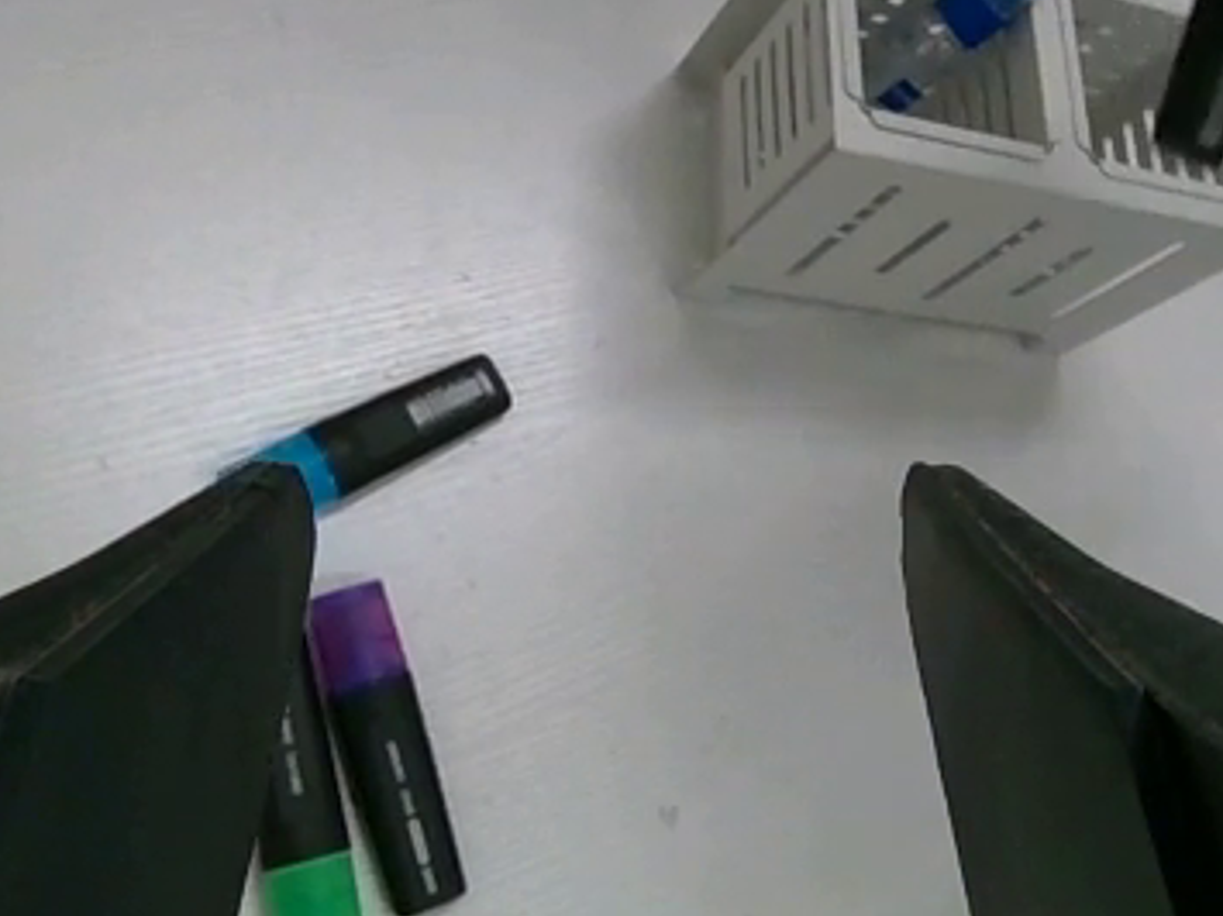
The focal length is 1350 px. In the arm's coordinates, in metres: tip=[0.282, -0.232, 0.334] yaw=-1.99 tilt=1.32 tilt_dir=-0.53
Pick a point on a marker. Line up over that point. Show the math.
Marker: at (373, 700)
Going straight down, the gripper lands at: (259, 774)
Gap right in the image ≈ 0.032 m
Gap up in the image ≈ 0.022 m
Image right, in the arm's axes = (cos(yaw), sin(yaw)) = (cos(-1.99), sin(-1.99)) = (-0.407, -0.913)
Image up, in the arm's axes = (-sin(yaw), cos(yaw)) = (0.913, -0.407)
Move = gap right × image right + gap up × image up = 0.032 × (-0.407, -0.913) + 0.022 × (0.913, -0.407) = (0.007, -0.038) m
New position = tip + move = (0.282, -0.232) + (0.007, -0.038) = (0.289, -0.270) m
Length of the move = √(0.007² + (-0.038)²) = 0.039 m
Lined up already (within 0.02 m)? 0.039 ≥ 0.02, so no
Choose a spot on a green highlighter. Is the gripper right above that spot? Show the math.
Green highlighter: at (311, 900)
Going straight down, the gripper lands at: (259, 774)
Gap right in the image ≈ 0.017 m
Gap up in the image ≈ -0.037 m
Image right, in the arm's axes = (cos(yaw), sin(yaw)) = (cos(-1.99), sin(-1.99)) = (-0.407, -0.913)
Image up, in the arm's axes = (-sin(yaw), cos(yaw)) = (0.913, -0.407)
Move = gap right × image right + gap up × image up = 0.017 × (-0.407, -0.913) + (-0.037) × (0.913, -0.407) = (-0.041, 0.000) m
New position = tip + move = (0.282, -0.232) + (-0.041, 0.000) = (0.241, -0.232) m
Length of the move = √((-0.041)² + 0.000²) = 0.041 m
Lined up (within 0.02 m)? 0.041 ≥ 0.02, so no
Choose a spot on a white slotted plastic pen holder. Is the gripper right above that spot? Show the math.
White slotted plastic pen holder: at (1014, 204)
Going straight down, the gripper lands at: (259, 774)
Gap right in the image ≈ 0.219 m
Gap up in the image ≈ 0.182 m
Image right, in the arm's axes = (cos(yaw), sin(yaw)) = (cos(-1.99), sin(-1.99)) = (-0.407, -0.913)
Image up, in the arm's axes = (-sin(yaw), cos(yaw)) = (0.913, -0.407)
Move = gap right × image right + gap up × image up = 0.219 × (-0.407, -0.913) + 0.182 × (0.913, -0.407) = (0.077, -0.274) m
New position = tip + move = (0.282, -0.232) + (0.077, -0.274) = (0.359, -0.506) m
Length of the move = √(0.077² + (-0.274)²) = 0.285 m
Lined up (within 0.02 m)? 0.285 ≥ 0.02, so no
